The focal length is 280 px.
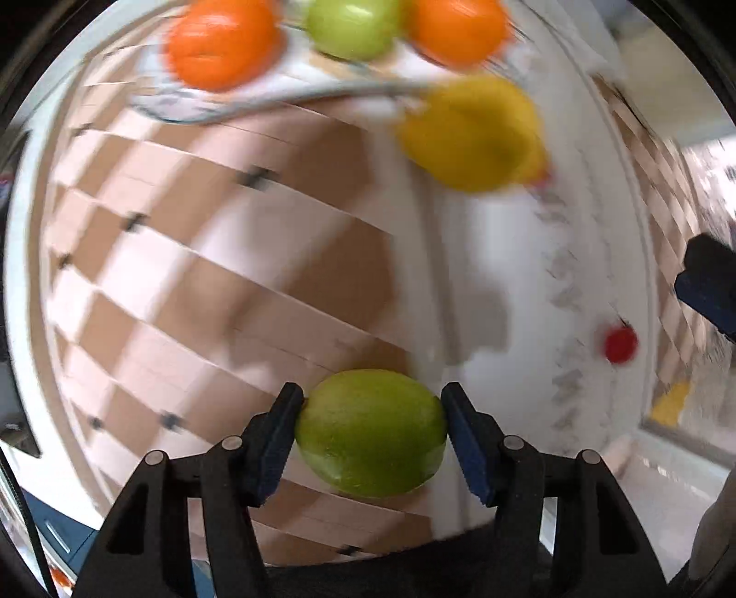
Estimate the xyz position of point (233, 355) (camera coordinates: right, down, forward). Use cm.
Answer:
(-7.0, 2.2, 13.3)

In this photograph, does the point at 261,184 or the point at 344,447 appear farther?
the point at 261,184

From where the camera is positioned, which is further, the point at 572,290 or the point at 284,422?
the point at 572,290

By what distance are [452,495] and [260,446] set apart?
0.145m

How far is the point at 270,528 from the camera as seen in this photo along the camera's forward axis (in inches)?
5.57

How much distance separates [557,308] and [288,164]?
181 mm

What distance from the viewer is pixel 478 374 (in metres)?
0.149

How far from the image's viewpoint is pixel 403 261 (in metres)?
0.140

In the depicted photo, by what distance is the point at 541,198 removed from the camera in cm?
14.7

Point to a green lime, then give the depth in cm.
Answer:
(370, 433), 8.9 cm

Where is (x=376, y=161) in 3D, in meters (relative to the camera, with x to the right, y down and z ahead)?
(0.003, -0.080, 0.134)

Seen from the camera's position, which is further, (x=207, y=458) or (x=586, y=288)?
(x=586, y=288)

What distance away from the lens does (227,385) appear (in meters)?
0.133

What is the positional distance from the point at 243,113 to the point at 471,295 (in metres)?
0.169

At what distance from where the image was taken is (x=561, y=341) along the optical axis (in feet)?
0.511

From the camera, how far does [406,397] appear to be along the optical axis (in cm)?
9.7

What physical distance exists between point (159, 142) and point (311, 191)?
0.114 meters

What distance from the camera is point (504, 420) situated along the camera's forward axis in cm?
15.4
